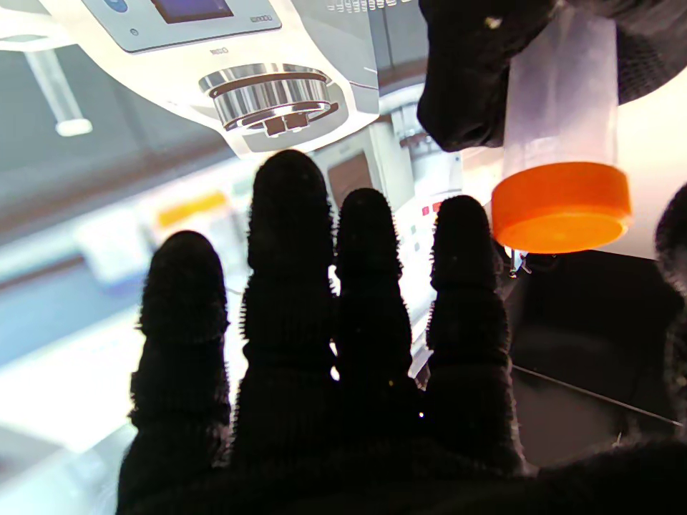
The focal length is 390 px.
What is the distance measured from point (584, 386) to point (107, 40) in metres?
3.401

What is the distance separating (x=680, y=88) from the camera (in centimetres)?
274.3

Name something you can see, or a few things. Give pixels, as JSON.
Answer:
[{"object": "cap", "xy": [559, 207]}]

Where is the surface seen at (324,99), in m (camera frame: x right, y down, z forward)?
(-0.040, -0.347, 0.863)

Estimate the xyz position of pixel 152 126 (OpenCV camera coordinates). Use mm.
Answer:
(-272, -187, 573)

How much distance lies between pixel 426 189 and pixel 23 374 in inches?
43.46

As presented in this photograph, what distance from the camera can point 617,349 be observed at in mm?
2975

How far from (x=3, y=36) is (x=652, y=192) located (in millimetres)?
3965

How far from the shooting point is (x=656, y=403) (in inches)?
104.34

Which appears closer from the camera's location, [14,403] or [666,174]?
[14,403]

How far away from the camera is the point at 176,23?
0.589 m

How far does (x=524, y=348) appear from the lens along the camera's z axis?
320.9 cm

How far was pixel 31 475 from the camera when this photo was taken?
0.500 metres

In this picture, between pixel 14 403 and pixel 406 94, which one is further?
pixel 406 94

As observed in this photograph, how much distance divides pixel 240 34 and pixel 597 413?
3.220 m

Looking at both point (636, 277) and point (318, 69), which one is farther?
point (636, 277)

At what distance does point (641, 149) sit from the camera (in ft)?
10.020

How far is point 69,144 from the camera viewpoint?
50.1cm
